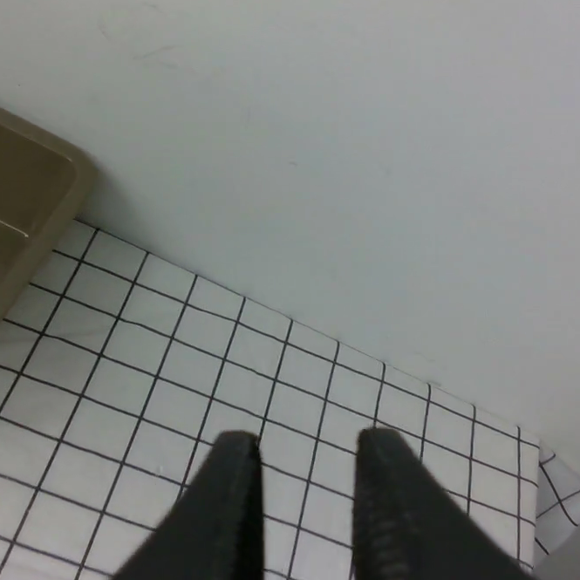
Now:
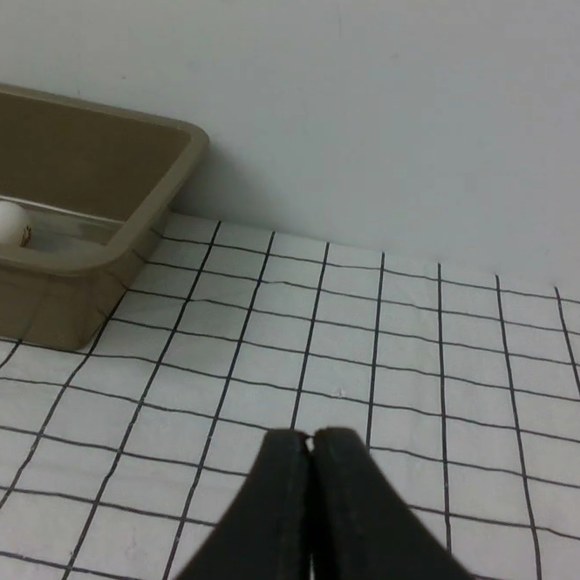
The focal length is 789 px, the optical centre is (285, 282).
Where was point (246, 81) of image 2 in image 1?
[142, 133]
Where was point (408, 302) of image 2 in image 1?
[250, 365]
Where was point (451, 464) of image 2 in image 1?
hidden
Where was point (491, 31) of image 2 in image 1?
[378, 171]
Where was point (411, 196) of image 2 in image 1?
[277, 267]
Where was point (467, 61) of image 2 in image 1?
[352, 186]
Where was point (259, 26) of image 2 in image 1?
[164, 94]
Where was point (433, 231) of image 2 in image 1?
[290, 298]
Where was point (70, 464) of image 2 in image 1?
out of view
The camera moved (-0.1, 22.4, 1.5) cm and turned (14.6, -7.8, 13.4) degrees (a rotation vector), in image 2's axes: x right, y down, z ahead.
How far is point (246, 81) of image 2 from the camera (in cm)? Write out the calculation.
In image 1: (142, 133)
Lens distortion: small
With the camera's turn undone = (142, 133) rotated by (-14.6, 7.8, -13.4) degrees = (245, 359)
Parallax in y = 359 - 81 = 278 px
Pixels from centre = 359 - 282 = 77 px
Depth = (focal length * move down - pixels from centre * move ahead) / parallax = (789 * 22.4 - 77 * 1.5) / 278 = (17673.6 - 115.5) / 278 = 17558.1 / 278 = 63.2 cm
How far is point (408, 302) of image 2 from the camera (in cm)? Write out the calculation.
In image 1: (250, 365)
Lens distortion: small
With the camera's turn undone = (250, 365) rotated by (-14.6, 7.8, -13.4) degrees = (405, 571)
Parallax in y = 571 - 302 = 269 px
Pixels from centre = 571 - 282 = 289 px
Depth = (focal length * move down - pixels from centre * move ahead) / parallax = (789 * 22.4 - 289 * 1.5) / 269 = (17673.6 - 433.5) / 269 = 17240.1 / 269 = 64.1 cm
